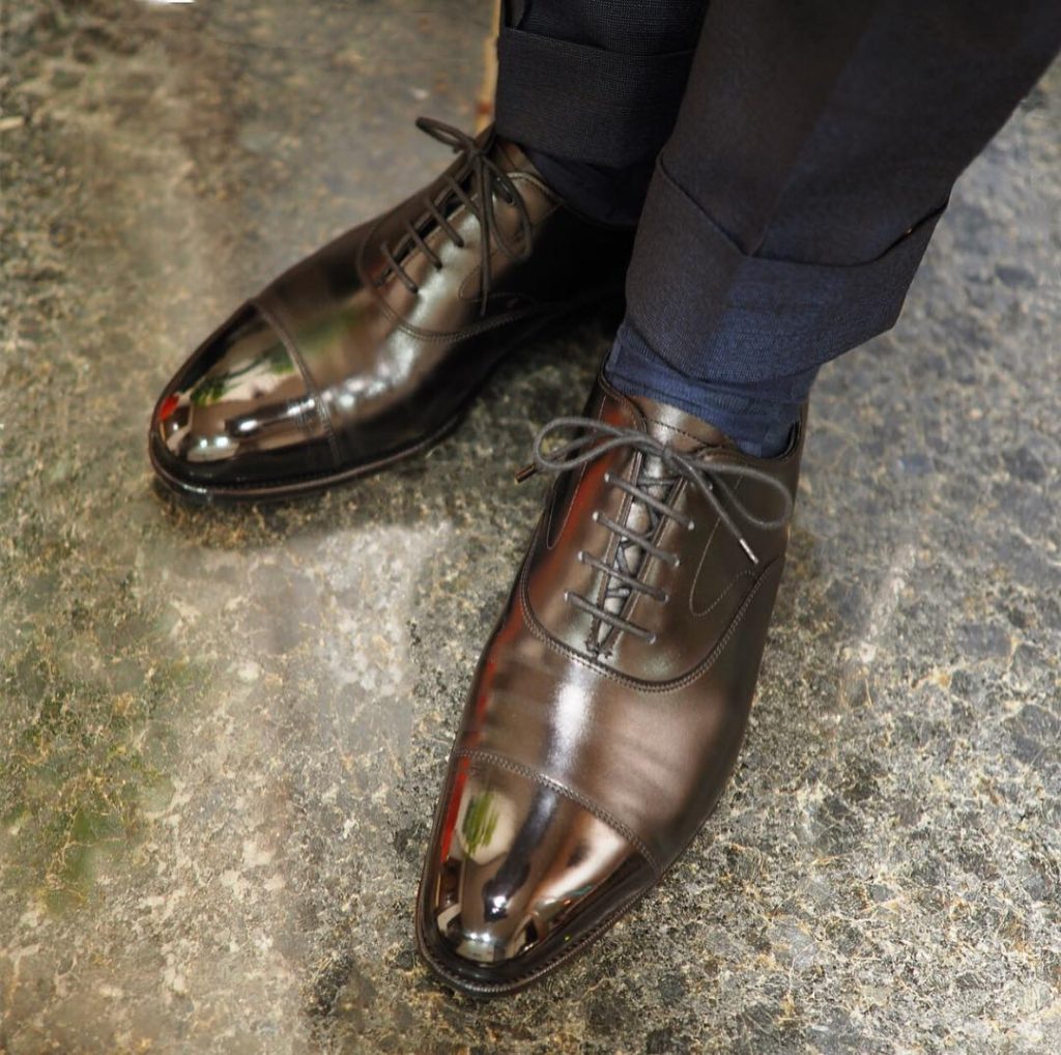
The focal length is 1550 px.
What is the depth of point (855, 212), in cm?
52.0
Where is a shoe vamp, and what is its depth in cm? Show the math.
Position in the image: (613, 732)
Edges: (474, 687), (730, 767)
Size in pixels = √((730 − 474)² + (767 − 687)²) = 268 px
Actual size ≈ 9.9 cm
Depth = focal length × actual size ÷ size in pixels = 1550 × 9.9 ÷ 268 = 57.3 cm
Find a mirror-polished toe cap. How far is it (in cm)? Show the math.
Position in the image: (517, 878)
Edges: (442, 975), (576, 801)
Size in pixels = √((576 − 442)² + (975 − 801)²) = 220 px
Actual size ≈ 7.7 cm
Depth = focal length × actual size ÷ size in pixels = 1550 × 7.7 ÷ 220 = 54.2 cm
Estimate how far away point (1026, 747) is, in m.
0.628
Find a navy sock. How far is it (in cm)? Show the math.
Position in the image: (713, 399)
Edges: (607, 359), (794, 423)
Size in pixels = √((794 − 607)² + (423 − 359)²) = 198 px
Actual size ≈ 7.7 cm
Depth = focal length × actual size ÷ size in pixels = 1550 × 7.7 ÷ 198 = 60.3 cm
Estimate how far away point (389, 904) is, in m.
0.577
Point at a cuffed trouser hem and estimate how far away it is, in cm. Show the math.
Position in the image: (753, 294)
Edges: (626, 281), (899, 309)
Size in pixels = √((899 − 626)² + (309 − 281)²) = 274 px
Actual size ≈ 9.9 cm
Depth = focal length × actual size ÷ size in pixels = 1550 × 9.9 ÷ 274 = 56.0 cm
